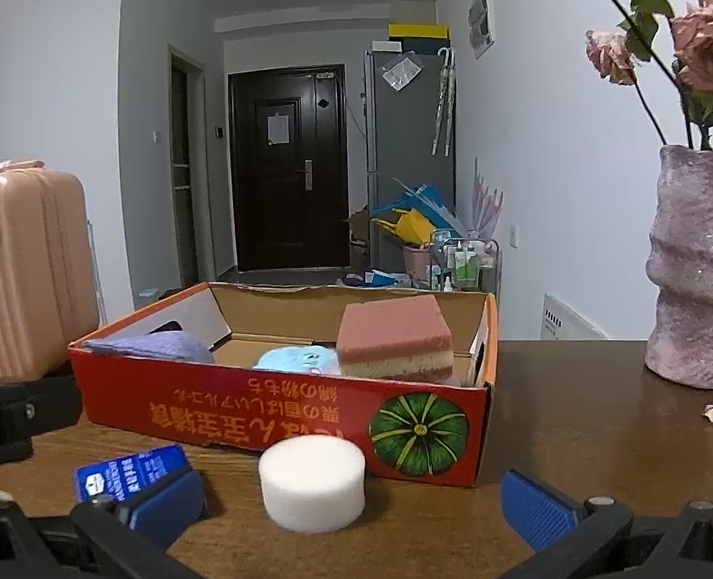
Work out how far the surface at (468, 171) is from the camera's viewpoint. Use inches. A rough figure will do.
99
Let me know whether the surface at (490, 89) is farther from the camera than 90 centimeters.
yes
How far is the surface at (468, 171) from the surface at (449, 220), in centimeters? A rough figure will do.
42
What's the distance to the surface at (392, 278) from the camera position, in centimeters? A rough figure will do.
285
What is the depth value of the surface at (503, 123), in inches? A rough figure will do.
71
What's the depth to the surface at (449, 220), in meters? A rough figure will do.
2.29
